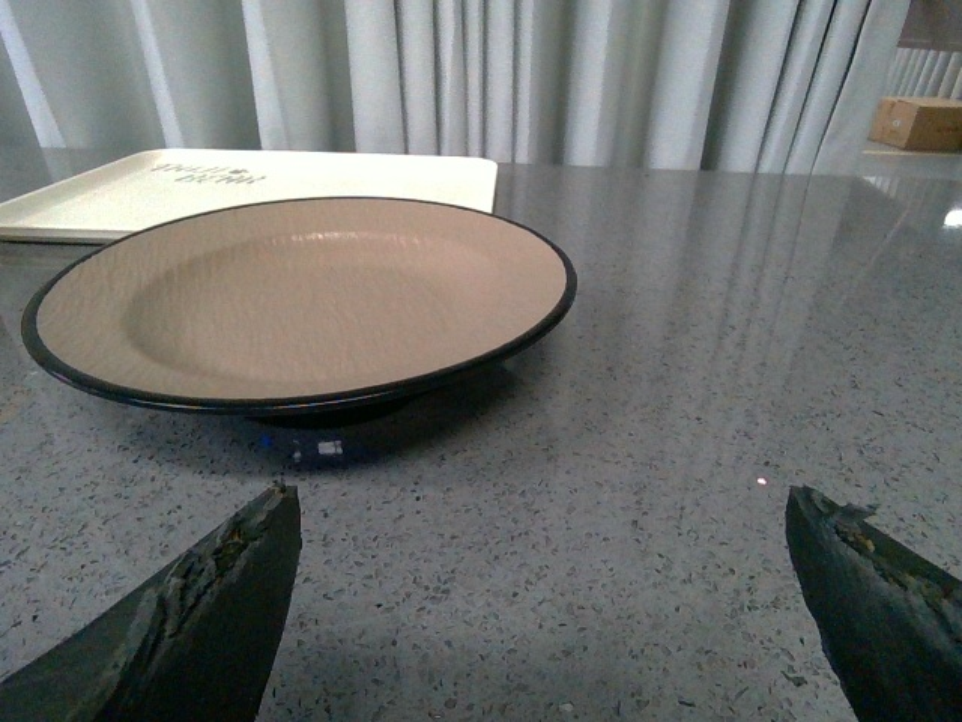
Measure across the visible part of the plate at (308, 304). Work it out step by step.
Real size: about 20.6 cm
Edge pixels: (22, 321), (574, 290)
Size in the image = sqrt((574 - 22)^2 + (321 - 290)^2) = 553 px
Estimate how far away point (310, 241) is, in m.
0.34
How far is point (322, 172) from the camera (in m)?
0.62
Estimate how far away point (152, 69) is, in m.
0.66
